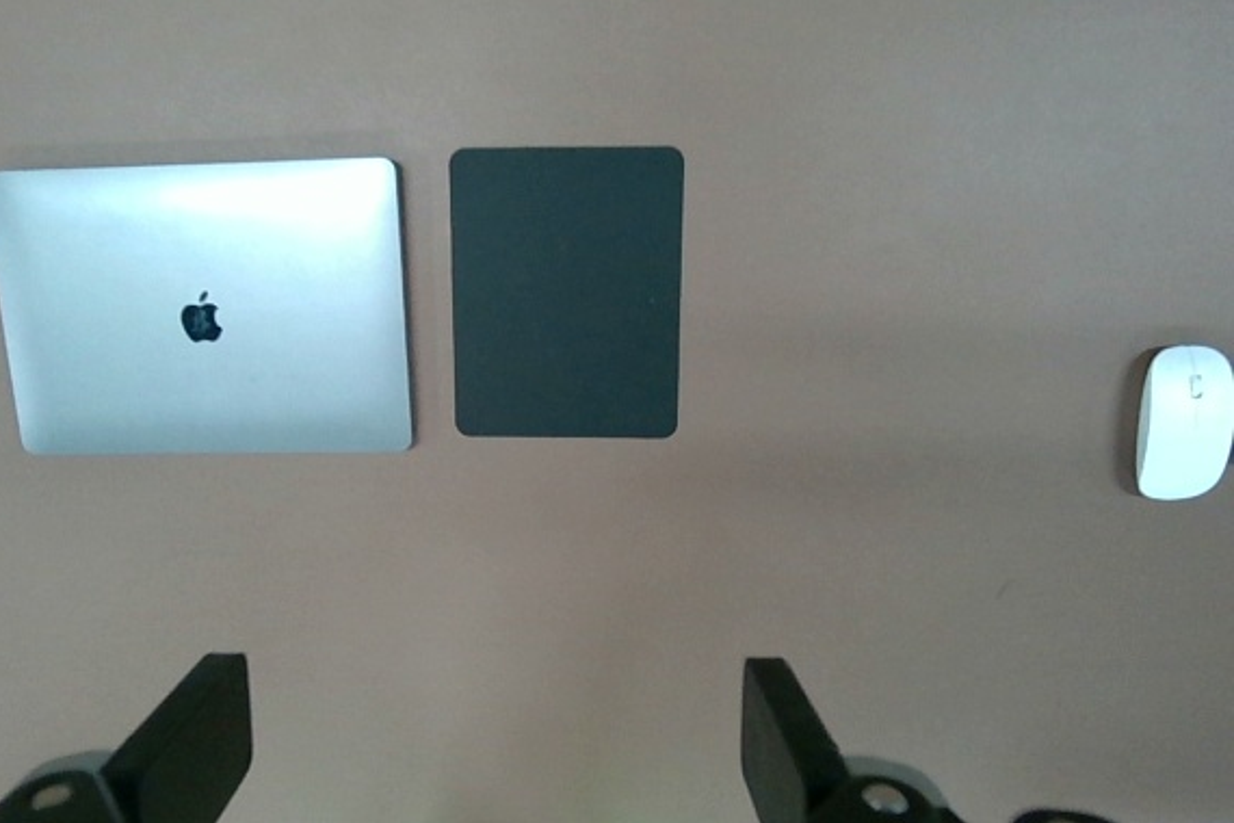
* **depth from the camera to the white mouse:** 577 millimeters
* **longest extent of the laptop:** 305 millimeters
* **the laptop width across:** 211 millimeters
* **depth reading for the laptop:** 612 millimeters
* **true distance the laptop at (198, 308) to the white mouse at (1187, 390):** 703 millimeters
